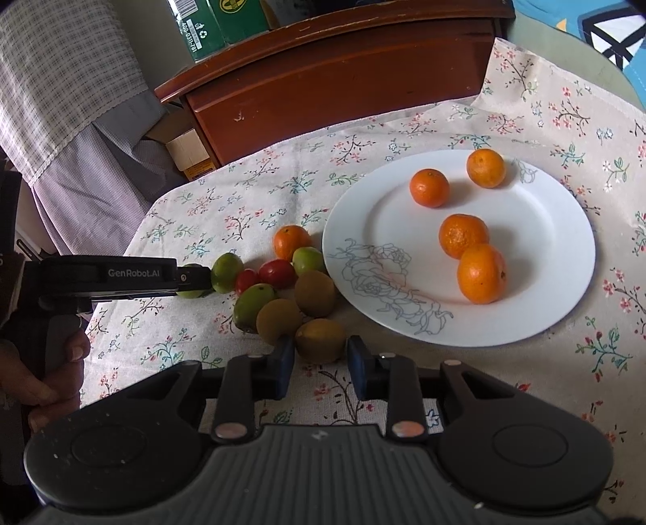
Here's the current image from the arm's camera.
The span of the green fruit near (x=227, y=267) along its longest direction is 34 millimeters.
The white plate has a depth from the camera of 203 millimeters.
